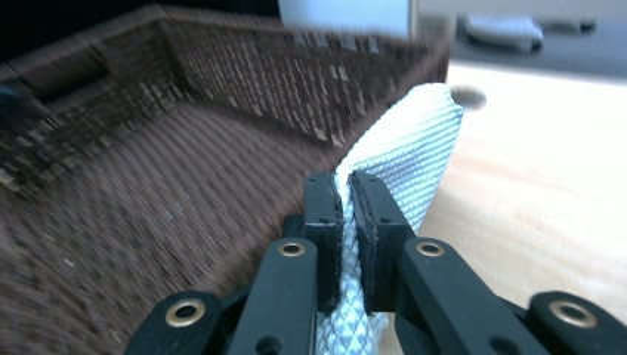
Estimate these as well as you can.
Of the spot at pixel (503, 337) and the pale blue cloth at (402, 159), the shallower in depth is the spot at pixel (503, 337).
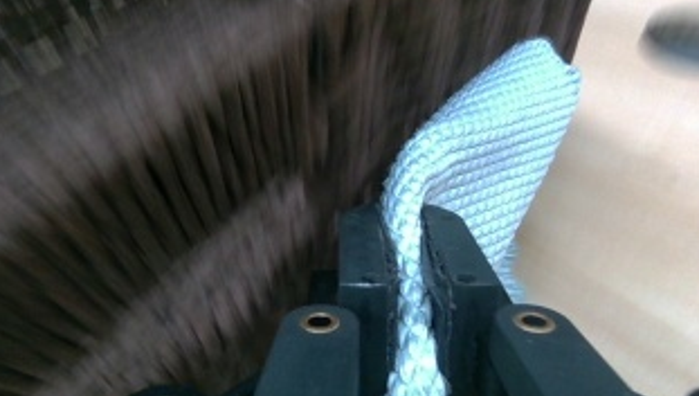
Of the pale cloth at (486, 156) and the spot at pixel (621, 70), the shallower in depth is the pale cloth at (486, 156).
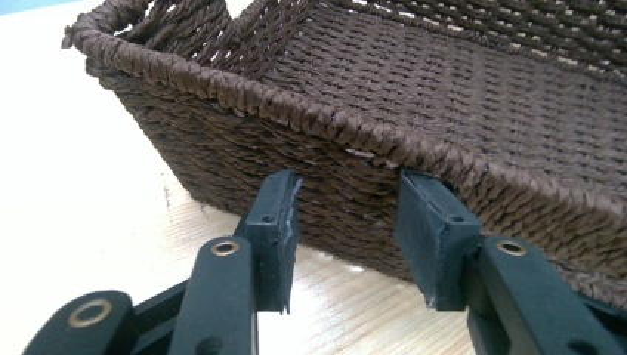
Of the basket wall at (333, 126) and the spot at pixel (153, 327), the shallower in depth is the spot at pixel (153, 327).
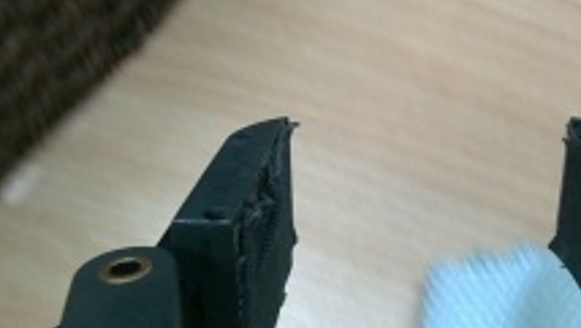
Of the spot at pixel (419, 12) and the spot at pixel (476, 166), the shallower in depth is the spot at pixel (476, 166).
